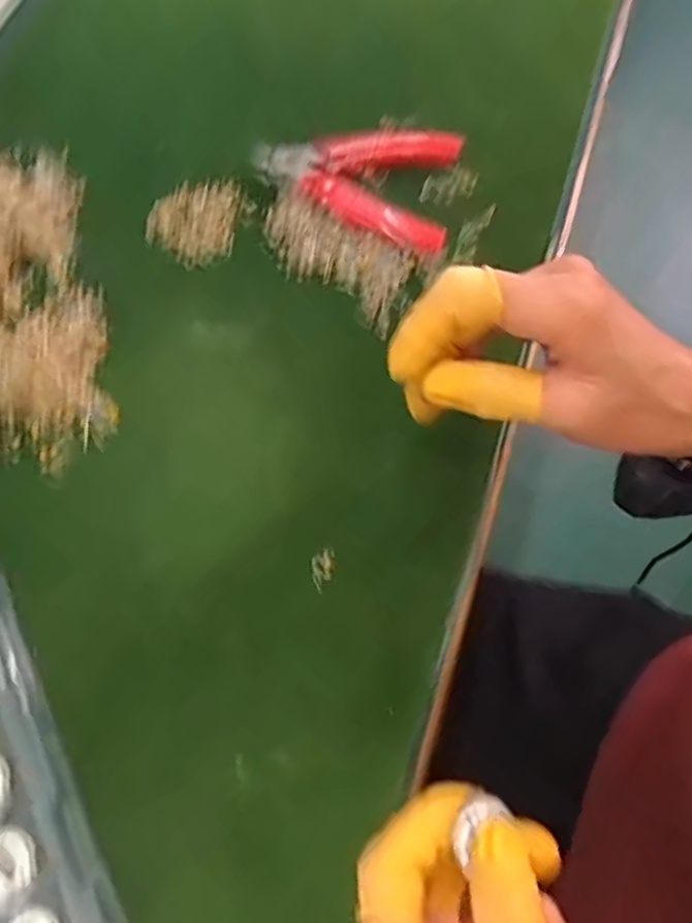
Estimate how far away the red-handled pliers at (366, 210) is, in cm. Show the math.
Opposite edges: (255, 149), (443, 248)
Physical span parallel to the image plane ≈ 12.6 cm
Apparent span = √((443 - 255)² + (248 - 149)²) = 212 px
Focal length ≈ 670 px
Depth = focal length × physical span / apparent span = 670 × 12.6 / 212 = 39.8 cm
